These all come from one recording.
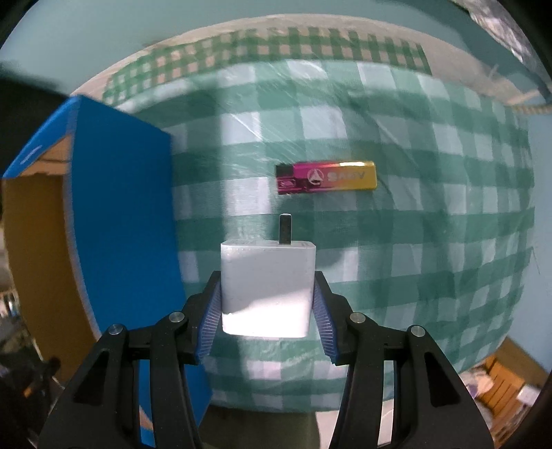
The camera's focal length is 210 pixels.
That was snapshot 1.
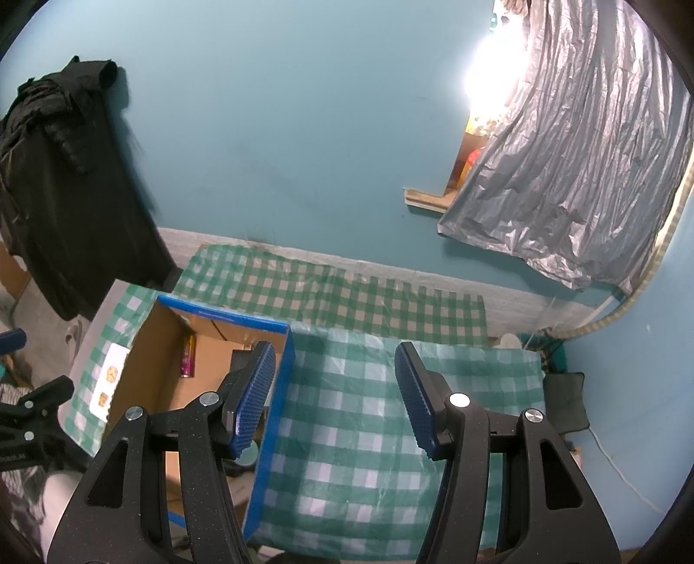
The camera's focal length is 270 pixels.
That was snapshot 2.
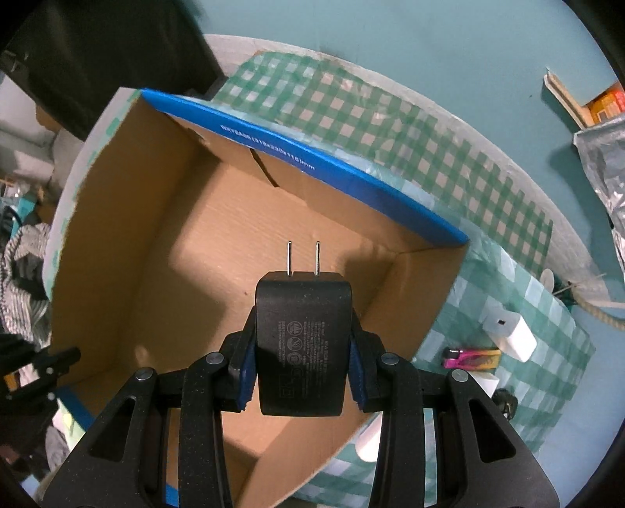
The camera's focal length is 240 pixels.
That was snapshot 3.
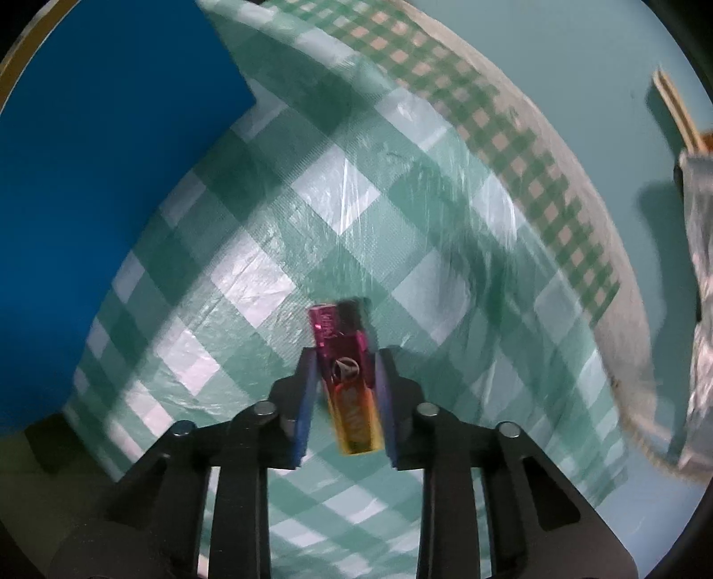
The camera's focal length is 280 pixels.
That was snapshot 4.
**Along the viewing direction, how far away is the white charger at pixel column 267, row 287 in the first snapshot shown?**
approximately 4.2 in

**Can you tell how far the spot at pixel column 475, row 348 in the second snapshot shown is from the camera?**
approximately 17.6 in

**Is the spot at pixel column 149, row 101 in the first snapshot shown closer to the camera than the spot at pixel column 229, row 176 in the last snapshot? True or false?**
false

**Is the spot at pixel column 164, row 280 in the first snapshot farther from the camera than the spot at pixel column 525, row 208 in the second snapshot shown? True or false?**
false

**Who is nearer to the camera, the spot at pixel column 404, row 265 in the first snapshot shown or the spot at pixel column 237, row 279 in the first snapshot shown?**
the spot at pixel column 237, row 279 in the first snapshot shown

